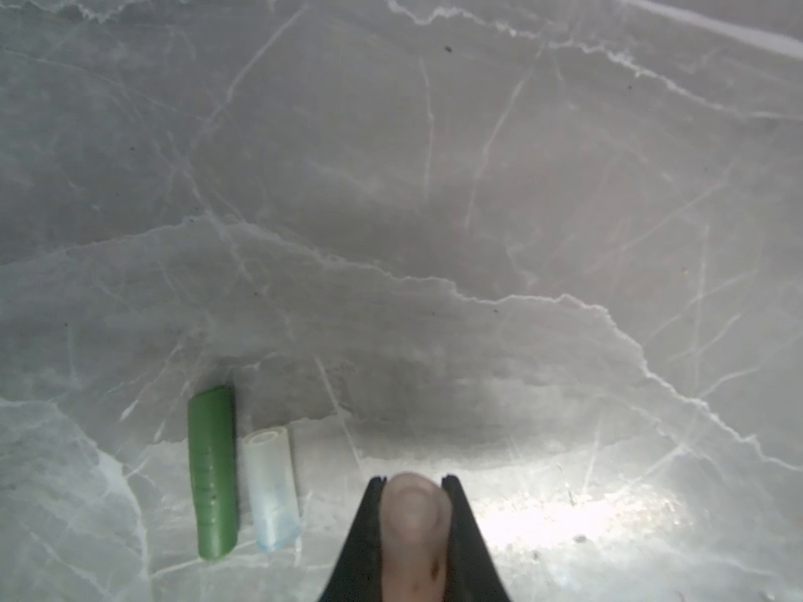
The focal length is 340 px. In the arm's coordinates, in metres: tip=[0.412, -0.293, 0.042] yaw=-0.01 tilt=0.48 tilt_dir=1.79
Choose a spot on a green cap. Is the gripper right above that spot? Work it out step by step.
Green cap: pixel (211, 469)
Spot straight below the gripper: (423, 454)
Offset right in the image: about -0.075 m
Offset up in the image: about -0.005 m
Image right, in the arm's axes = (cos(yaw), sin(yaw)) = (cos(-0.01), sin(-0.01)) = (1.000, -0.010)
Image up, in the arm's axes = (-sin(yaw), cos(yaw)) = (0.010, 1.000)
Move = offset right * image right + offset up * image up = -0.075 * (1.000, -0.010) + (-0.005) * (0.010, 1.000) = (-0.075, -0.004) m
Target = tip + move = (0.412, -0.293) + (-0.075, -0.004) = (0.337, -0.297) m
Distance to move = sqrt((-0.075)^2 + (-0.004)^2) = 0.075 m
Lined up (within 0.02 m)? 0.075 >= 0.02, so no
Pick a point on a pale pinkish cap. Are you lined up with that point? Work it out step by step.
Pale pinkish cap: pixel (413, 515)
Spot straight below the gripper: (423, 454)
Offset right in the image: about 0.002 m
Offset up in the image: about 0.006 m, after correcting for the viewing angle (in raw pixels, the point is below the landing spot)
Image right, in the arm's axes = (cos(yaw), sin(yaw)) = (cos(-0.01), sin(-0.01)) = (1.000, -0.010)
Image up, in the arm's axes = (-sin(yaw), cos(yaw)) = (0.010, 1.000)
Move = offset right * image right + offset up * image up = 0.002 * (1.000, -0.010) + 0.006 * (0.010, 1.000) = (0.002, 0.006) m
Target = tip + move = (0.412, -0.293) + (0.002, 0.006) = (0.414, -0.287) m
Distance to move = sqrt(0.002^2 + 0.006^2) = 0.006 m
Lined up (within 0.02 m)? 0.006 < 0.02, so yes
